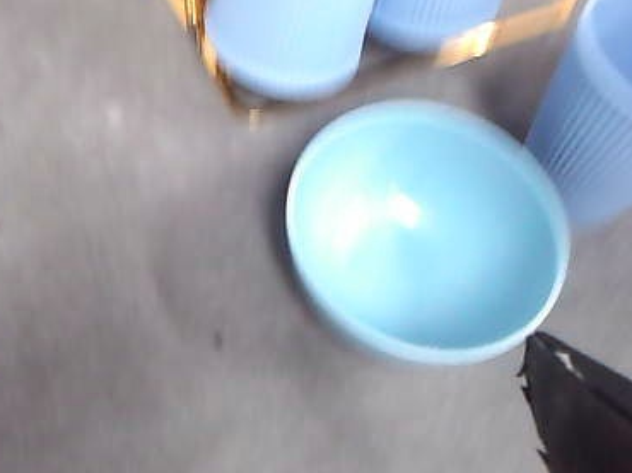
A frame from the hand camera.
Q: To look directly at the bowl @ (429,241), should a person facing the camera head-on turn left or right?
A: left
Q: Pushing it toward the image centre, which direction does the bowl @ (429,241) go: right or left?
A: left
